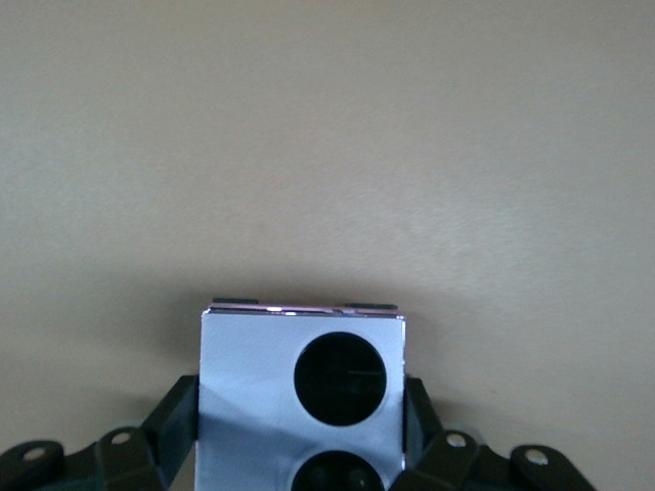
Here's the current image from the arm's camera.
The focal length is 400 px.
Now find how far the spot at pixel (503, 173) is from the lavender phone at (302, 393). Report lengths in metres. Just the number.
0.116
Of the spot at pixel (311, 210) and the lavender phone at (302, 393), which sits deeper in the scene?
spot at pixel (311, 210)
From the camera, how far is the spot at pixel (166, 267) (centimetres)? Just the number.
16.7
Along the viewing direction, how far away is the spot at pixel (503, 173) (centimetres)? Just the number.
16.0
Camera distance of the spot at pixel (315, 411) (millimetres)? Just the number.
141
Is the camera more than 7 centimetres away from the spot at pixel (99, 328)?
Yes
